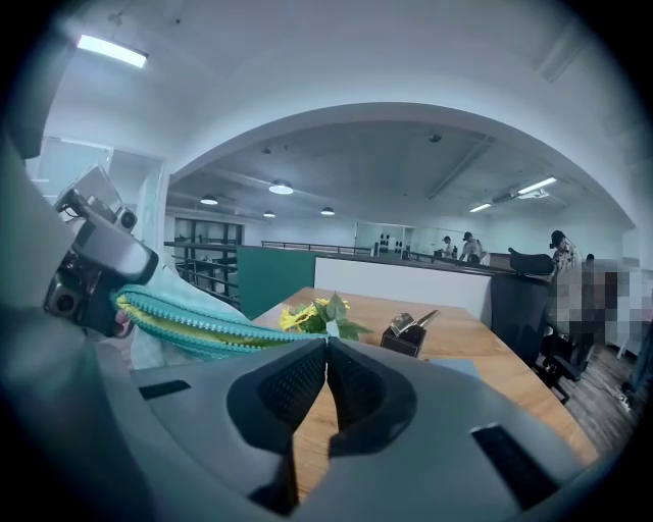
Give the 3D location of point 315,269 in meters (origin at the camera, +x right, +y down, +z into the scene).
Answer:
(-0.076, 0.049, 0.976)

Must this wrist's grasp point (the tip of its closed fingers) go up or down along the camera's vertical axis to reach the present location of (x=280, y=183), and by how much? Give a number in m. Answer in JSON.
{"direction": "up", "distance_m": 1.613}

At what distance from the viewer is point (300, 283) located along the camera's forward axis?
1.04 m

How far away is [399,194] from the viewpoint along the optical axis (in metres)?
4.62

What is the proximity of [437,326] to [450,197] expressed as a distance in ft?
18.48

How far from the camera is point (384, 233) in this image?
500.5cm

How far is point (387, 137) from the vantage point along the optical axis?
234.9 cm

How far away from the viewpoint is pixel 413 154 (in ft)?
8.83

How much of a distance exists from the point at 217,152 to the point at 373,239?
4.71 m

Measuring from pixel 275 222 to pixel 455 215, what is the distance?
6.12 meters

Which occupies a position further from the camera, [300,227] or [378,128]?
[300,227]

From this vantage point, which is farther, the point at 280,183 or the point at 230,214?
the point at 230,214

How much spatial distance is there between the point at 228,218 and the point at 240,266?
4475 millimetres

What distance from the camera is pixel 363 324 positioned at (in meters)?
0.57

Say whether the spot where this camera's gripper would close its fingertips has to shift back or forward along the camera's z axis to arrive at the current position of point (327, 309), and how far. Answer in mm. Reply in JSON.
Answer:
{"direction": "forward", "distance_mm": 250}

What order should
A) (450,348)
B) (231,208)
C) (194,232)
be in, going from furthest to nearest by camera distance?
(231,208)
(194,232)
(450,348)

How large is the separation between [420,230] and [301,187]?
4109mm

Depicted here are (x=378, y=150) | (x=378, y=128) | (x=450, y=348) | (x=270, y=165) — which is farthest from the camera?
(x=270, y=165)

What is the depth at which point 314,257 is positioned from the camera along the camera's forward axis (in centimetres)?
98.3

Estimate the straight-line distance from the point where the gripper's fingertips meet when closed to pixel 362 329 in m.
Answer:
0.27

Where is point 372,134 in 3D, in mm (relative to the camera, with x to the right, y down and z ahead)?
(838, -2380, 2319)

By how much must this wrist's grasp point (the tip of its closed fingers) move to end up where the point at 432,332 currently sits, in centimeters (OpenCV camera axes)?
(41.4, 22.4, 39.7)

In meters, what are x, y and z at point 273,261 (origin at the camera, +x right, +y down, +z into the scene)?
(-0.390, -0.003, 1.083)

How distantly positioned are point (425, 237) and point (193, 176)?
720.8 cm

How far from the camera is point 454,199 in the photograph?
4.07 meters

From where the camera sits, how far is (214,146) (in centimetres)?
129.9

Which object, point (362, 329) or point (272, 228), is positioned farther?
point (272, 228)
